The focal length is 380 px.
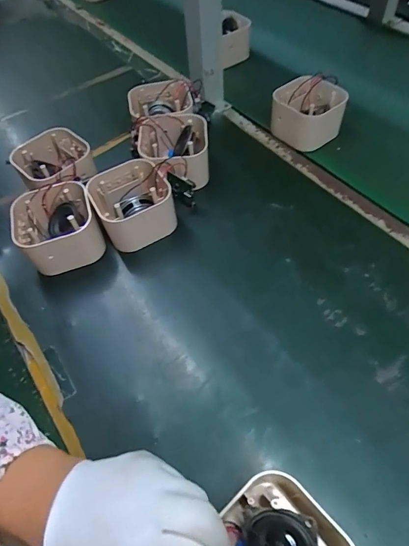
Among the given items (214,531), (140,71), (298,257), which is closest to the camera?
(214,531)

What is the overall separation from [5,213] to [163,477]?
0.43 meters

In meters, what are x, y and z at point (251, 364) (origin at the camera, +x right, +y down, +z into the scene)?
(0.047, 0.091, 0.382)

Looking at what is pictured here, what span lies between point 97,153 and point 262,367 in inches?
15.97

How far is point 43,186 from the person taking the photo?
46.2cm

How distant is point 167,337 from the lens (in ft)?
1.33

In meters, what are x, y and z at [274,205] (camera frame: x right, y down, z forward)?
(0.090, -0.087, 0.487)

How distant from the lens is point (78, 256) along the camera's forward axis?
451 mm

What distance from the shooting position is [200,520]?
9.16 inches

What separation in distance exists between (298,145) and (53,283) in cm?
38.7

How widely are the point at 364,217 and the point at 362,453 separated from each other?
27.1 centimetres

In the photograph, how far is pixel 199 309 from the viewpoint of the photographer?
0.42m

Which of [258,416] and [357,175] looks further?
[357,175]

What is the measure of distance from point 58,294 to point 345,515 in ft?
1.18

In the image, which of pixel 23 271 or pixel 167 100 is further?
pixel 167 100

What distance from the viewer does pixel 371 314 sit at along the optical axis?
39.5cm

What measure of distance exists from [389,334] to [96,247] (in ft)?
1.09

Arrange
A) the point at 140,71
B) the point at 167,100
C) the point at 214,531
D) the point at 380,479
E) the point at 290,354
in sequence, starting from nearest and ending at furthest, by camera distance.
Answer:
the point at 214,531 → the point at 380,479 → the point at 290,354 → the point at 167,100 → the point at 140,71

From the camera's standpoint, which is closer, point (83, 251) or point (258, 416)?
point (258, 416)

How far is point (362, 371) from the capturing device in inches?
14.46

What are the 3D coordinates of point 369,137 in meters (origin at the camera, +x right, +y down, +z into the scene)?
(0.247, -0.202, 0.562)

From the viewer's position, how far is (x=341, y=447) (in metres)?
0.33

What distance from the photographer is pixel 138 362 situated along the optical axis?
1.285 ft
